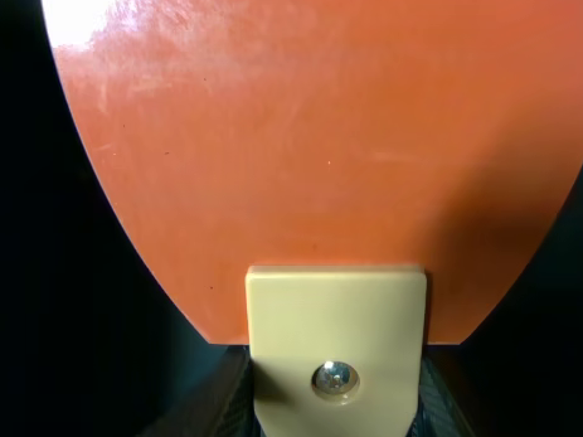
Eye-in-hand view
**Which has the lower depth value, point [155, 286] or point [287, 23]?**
point [287, 23]

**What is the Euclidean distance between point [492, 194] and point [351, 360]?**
40 millimeters

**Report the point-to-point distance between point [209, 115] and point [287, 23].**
19 millimeters

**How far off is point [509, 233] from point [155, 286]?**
133 millimeters

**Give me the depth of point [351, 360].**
76 millimeters

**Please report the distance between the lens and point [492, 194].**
67 millimeters

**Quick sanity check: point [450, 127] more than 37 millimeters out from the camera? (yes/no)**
yes

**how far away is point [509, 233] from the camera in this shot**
69 millimeters

